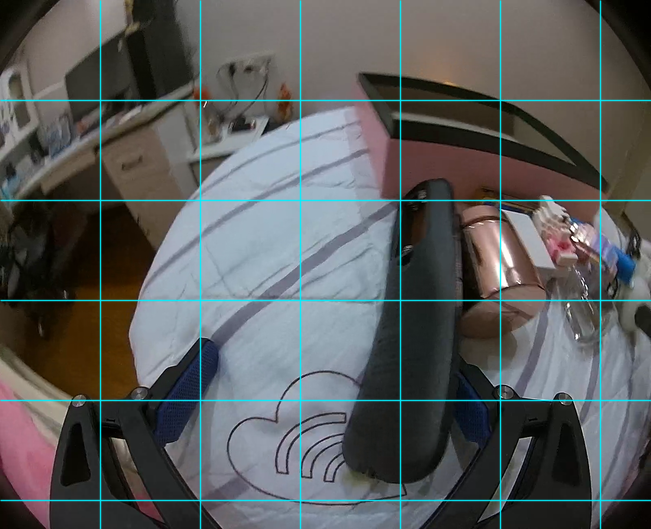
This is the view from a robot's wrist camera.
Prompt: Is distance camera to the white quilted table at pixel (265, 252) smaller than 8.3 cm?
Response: Nope

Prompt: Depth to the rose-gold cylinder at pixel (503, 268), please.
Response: 7.9 cm

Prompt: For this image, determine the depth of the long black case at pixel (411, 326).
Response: 7.8 cm

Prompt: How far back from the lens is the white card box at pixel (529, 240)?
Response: 11.3 cm

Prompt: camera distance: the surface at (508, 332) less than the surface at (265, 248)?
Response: Yep

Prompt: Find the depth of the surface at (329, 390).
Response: 8.9 cm

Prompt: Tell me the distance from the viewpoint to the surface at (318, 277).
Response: 12.4 cm

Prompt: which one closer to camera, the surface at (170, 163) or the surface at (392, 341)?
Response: The surface at (392, 341)

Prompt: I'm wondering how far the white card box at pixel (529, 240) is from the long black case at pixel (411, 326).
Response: 11.1 cm

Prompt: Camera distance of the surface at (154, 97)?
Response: 65.4 cm

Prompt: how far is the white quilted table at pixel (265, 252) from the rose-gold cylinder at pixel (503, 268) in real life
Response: 11.7 cm

